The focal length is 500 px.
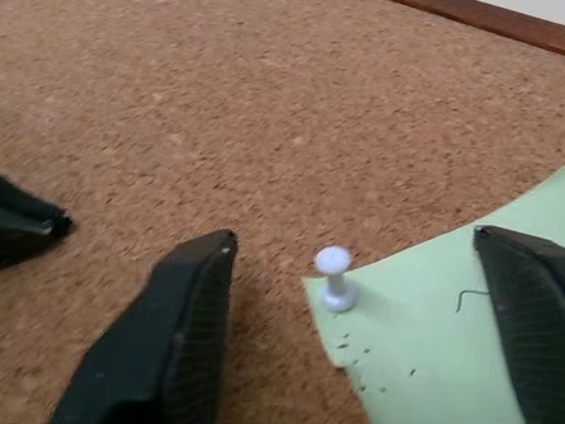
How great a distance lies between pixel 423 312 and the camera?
0.329 feet

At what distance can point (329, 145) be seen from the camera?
14.1cm

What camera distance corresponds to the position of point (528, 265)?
0.276 ft

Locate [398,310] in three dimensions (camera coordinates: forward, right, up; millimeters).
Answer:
(101, 23, -20)

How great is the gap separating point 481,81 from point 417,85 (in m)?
0.021

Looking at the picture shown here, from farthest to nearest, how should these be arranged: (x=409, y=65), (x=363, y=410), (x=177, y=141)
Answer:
(x=409, y=65)
(x=177, y=141)
(x=363, y=410)

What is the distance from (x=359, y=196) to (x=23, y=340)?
0.081 metres

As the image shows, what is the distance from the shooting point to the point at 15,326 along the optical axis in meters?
0.106

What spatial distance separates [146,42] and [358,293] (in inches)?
5.37

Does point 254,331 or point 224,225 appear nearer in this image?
point 254,331

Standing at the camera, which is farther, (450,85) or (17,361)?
(450,85)

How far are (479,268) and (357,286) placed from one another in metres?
0.027

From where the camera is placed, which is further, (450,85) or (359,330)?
(450,85)

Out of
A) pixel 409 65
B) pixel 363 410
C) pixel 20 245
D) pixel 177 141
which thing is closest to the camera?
pixel 363 410

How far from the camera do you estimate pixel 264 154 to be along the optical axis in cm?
14.0

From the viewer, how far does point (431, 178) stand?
0.129 meters

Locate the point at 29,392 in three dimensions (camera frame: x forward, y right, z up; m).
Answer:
(0.095, -0.047, -0.034)

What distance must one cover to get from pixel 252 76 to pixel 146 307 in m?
0.109

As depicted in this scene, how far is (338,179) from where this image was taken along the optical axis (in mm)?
130

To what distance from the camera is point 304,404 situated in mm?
90

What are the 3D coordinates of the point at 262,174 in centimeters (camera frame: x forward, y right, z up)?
(13.4, -0.5, 1.0)

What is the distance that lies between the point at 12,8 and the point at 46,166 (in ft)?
0.402

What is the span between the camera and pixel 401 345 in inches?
3.77
